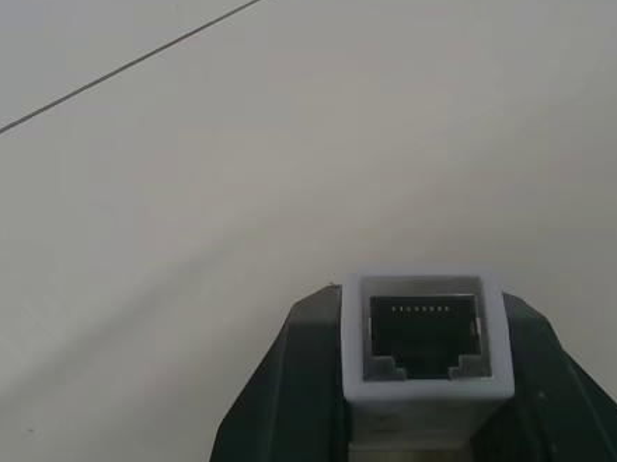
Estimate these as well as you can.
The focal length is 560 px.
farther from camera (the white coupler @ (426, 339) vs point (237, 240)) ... Point (237, 240)
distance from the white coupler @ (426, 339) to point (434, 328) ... 0.2 cm
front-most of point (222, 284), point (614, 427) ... Point (614, 427)
